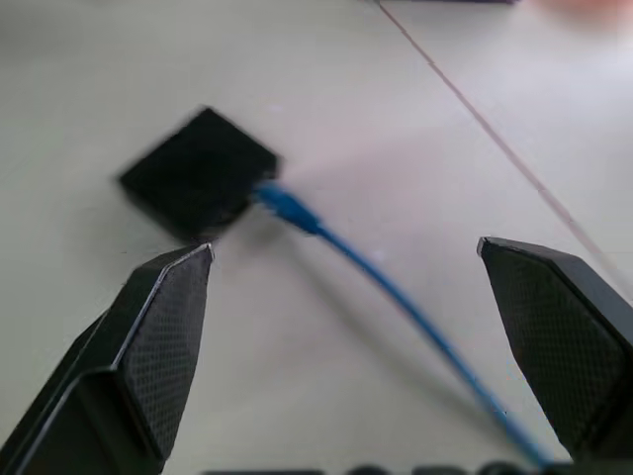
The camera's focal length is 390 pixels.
- Find the depth of the surface at 591,328. Answer in cm.
= 6.2
- Is the distance from the camera to the surface at 585,337 greater than the distance to the surface at 431,76? Write 1 for yes and 0 for no.
= 0
- From the camera, how far is the surface at 347,311 (cm)?
= 16.6
- Is the surface at 542,299 out past 20 centimeters from the camera? Write 1 for yes and 0 for no.
= 0
- Tell me how far into the scene the surface at 138,191 sits, measured from the camera. Answer in cm.
= 16.1
- Please determine how far apart the surface at 431,76 and the surface at 585,337 are. Answer in cm.
= 21.3
- What's the z-distance of the surface at 612,442 from the camera (cm)?
= 6.0
- How long would a straight line from the surface at 347,311 to the surface at 542,299 be (cm)?
= 9.8
